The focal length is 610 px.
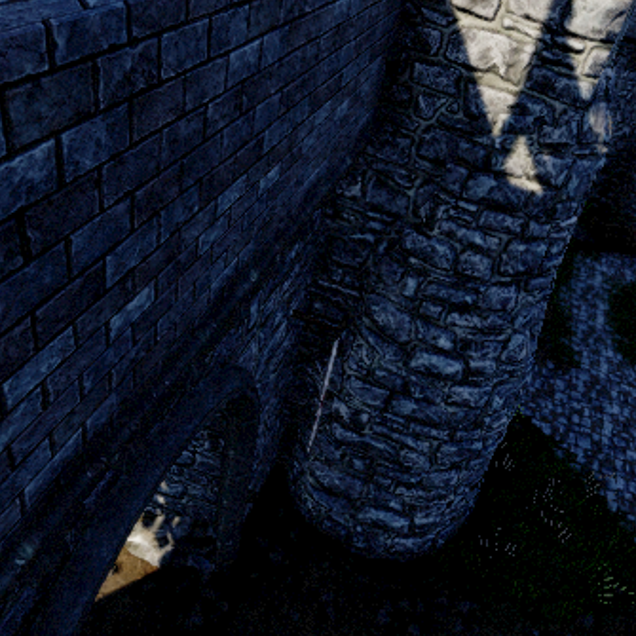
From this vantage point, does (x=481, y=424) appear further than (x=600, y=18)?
Yes

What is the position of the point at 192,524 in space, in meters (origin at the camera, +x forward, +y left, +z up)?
(11.73, 2.14, -3.72)

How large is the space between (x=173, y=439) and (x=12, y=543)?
113 inches

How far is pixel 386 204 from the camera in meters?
9.42

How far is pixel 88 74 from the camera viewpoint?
256cm

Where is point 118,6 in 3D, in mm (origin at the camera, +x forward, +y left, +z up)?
(2568, 769, 1247)

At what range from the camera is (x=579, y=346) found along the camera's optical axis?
19094 millimetres

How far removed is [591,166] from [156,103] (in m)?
7.01

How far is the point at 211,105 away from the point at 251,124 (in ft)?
2.24

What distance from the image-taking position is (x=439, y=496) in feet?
39.3

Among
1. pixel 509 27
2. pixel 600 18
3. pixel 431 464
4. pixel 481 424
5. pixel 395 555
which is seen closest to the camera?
pixel 600 18

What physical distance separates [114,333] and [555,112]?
21.6 ft

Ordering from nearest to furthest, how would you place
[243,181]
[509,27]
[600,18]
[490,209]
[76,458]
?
[76,458] → [243,181] → [600,18] → [509,27] → [490,209]

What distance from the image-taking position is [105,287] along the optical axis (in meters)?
3.31

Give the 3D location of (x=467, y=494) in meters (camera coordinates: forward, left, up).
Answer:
(12.73, -3.24, -3.76)

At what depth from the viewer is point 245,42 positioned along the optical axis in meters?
3.74

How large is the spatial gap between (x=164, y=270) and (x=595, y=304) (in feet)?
67.6

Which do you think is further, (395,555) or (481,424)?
(395,555)

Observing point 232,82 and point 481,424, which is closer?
point 232,82

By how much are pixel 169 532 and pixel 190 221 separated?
371 inches

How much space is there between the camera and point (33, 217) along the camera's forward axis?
259 centimetres

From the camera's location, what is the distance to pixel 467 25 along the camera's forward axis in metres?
7.49

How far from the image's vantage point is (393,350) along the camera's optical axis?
10301 millimetres
